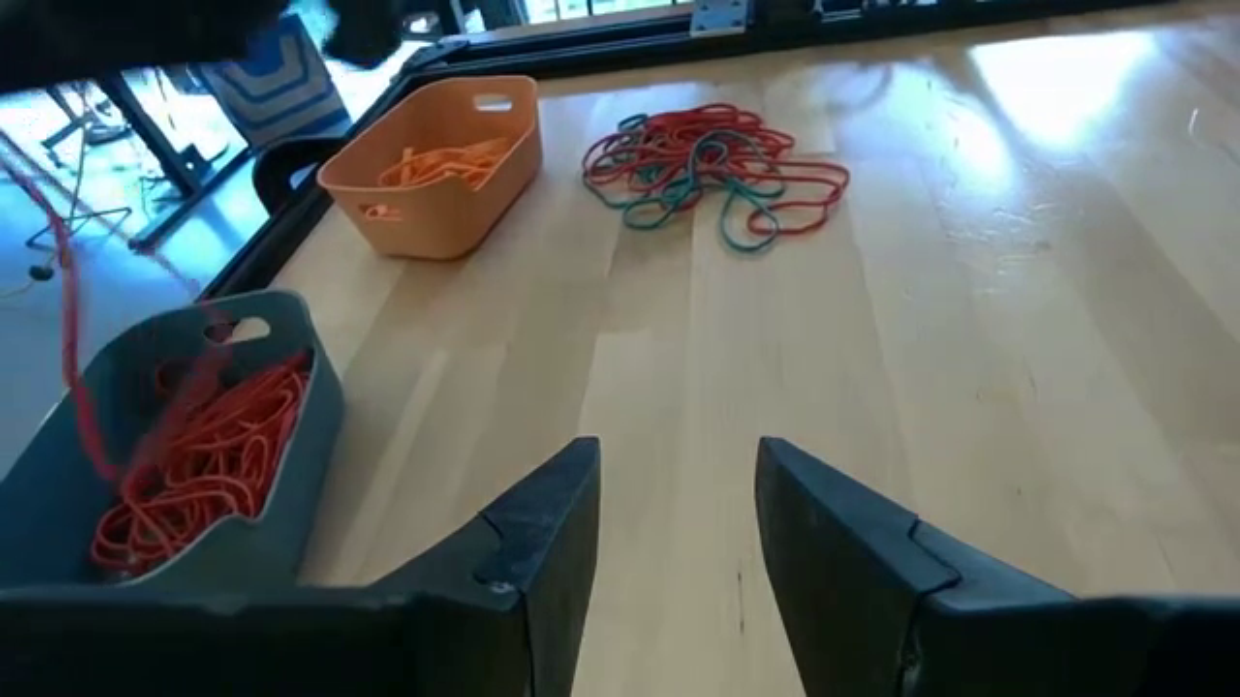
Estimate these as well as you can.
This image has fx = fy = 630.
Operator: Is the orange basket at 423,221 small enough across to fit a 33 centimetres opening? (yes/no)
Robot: yes
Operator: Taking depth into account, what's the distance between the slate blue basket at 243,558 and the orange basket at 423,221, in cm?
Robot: 21.9
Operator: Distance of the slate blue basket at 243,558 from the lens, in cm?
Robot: 22.5
